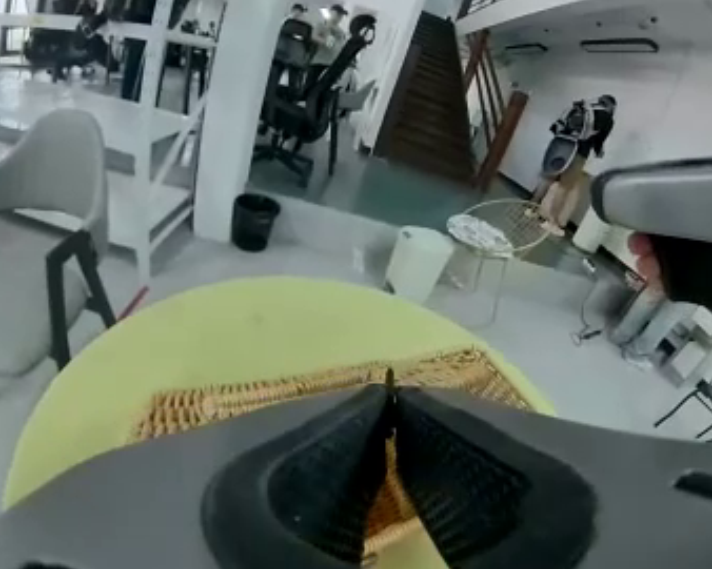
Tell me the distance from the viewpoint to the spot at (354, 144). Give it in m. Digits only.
3.40

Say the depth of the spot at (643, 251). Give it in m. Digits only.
0.14

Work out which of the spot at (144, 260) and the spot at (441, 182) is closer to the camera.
spot at (144, 260)

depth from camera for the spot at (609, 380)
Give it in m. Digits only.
1.68

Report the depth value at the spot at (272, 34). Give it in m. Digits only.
1.23

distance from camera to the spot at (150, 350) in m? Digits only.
0.34

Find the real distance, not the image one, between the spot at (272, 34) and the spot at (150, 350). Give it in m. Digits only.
1.55

